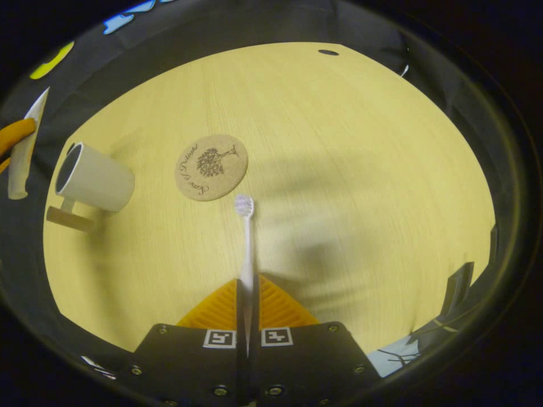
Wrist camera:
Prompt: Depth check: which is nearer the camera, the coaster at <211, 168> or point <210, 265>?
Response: point <210, 265>

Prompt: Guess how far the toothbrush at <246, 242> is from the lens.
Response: ~16.7 centimetres

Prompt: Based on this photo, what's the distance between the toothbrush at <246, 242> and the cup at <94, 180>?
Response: ~20.0 centimetres

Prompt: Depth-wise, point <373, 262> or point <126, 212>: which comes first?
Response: point <373, 262>

